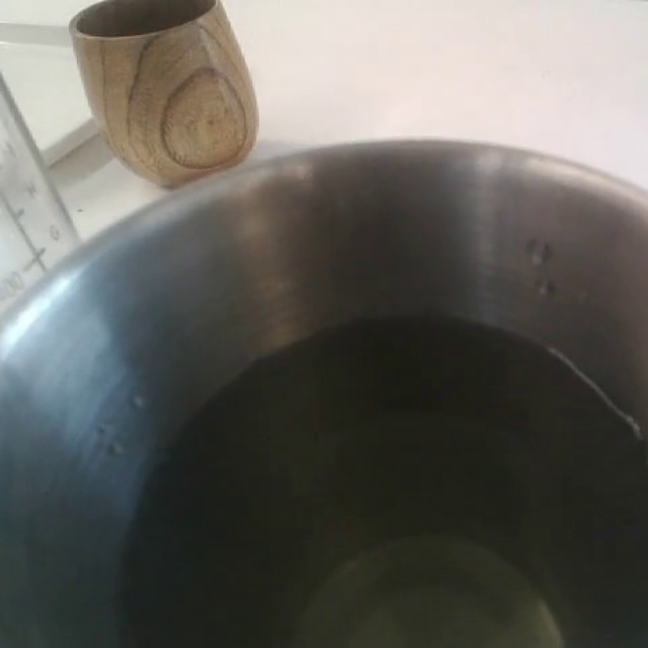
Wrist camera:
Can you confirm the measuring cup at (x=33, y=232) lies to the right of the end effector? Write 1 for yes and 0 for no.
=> 0
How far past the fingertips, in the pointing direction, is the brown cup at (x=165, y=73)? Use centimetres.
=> 20.6
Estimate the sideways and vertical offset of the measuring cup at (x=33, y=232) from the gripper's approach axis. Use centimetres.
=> 8.4 left, 3.6 up
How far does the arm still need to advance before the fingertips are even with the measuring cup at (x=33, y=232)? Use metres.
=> 0.039
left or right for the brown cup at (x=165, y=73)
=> left
